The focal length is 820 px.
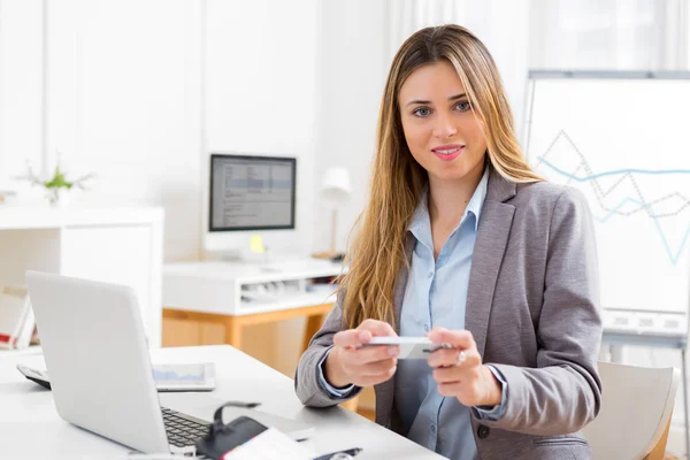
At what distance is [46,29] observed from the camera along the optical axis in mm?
3221

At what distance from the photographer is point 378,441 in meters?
1.27

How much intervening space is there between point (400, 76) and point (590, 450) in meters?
0.78

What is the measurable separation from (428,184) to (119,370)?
0.78 meters

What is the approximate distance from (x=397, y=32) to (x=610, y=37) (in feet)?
3.58

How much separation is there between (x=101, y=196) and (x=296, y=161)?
37.4 inches

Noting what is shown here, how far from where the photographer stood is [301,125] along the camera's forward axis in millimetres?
4566

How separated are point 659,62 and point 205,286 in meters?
2.17

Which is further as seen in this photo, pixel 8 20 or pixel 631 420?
pixel 8 20

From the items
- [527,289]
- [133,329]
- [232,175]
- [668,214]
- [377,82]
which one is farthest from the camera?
[377,82]

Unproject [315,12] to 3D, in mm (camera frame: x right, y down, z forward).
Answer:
(-165, -1227, 4621)

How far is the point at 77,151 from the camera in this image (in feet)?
11.1

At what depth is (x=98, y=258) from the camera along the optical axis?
2936 mm

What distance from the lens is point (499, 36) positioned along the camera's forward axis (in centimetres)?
397

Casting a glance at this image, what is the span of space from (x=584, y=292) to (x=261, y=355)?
3.13 m

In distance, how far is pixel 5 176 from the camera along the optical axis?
10.2 ft

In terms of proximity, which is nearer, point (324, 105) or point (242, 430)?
point (242, 430)

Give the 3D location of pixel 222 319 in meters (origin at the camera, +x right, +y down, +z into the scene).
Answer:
(-0.49, 0.36, 3.30)

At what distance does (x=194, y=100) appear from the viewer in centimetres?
394

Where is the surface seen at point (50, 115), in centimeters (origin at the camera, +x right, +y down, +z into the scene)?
(-117, -45, 326)

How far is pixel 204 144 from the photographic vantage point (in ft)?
13.1

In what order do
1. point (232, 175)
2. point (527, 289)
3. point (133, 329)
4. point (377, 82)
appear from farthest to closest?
point (377, 82) → point (232, 175) → point (527, 289) → point (133, 329)

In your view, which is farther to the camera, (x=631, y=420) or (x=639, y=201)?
(x=639, y=201)
